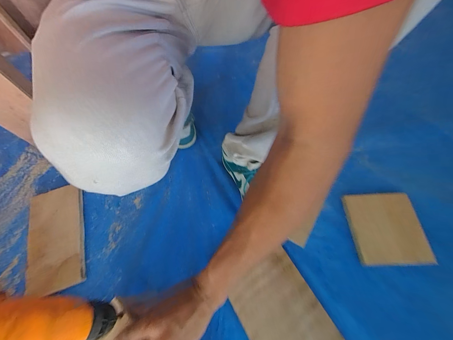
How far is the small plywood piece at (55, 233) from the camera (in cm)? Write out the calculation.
Opposite edges: (55, 189), (55, 292)
True span ≈ 26.0 cm
Span in pixels = 292 - 189 = 103 px
Focal length ≈ 200 px
Distance = focal length × true span / span in pixels = 200 × 26.0 / 103 = 50.5 cm
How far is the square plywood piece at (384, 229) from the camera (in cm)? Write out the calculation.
Opposite edges: (342, 197), (436, 263)
True span ≈ 27.6 cm
Span in pixels = √((436 - 342)² + (263 - 197)²) = 115 px
Distance = focal length × true span / span in pixels = 200 × 27.6 / 115 = 48.0 cm
